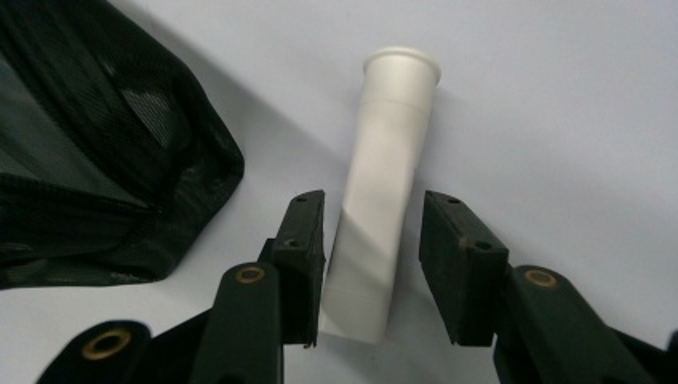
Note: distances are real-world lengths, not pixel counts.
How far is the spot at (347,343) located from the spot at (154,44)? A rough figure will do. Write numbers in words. one hundred two millimetres
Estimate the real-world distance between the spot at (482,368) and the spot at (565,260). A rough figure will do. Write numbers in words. forty-five millimetres
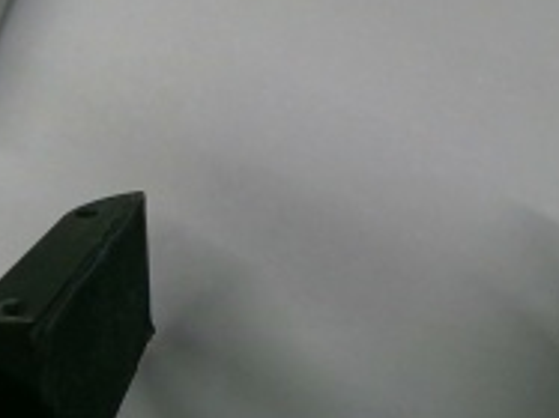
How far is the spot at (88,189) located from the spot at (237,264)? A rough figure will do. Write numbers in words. thirty-two millimetres
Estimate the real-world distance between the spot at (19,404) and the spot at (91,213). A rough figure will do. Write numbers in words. twenty-nine millimetres
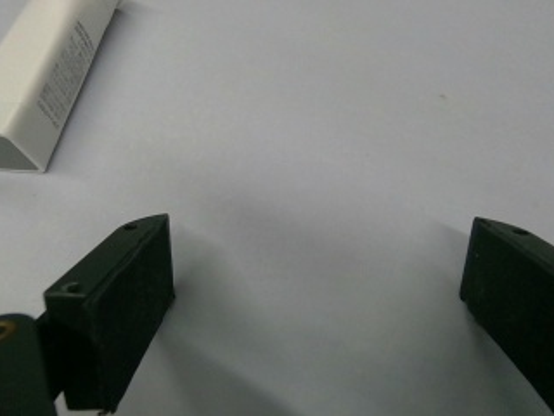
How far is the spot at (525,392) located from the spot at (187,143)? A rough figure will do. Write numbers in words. one hundred eighteen millimetres
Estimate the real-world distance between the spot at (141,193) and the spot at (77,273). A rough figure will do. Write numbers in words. fifty-eight millimetres
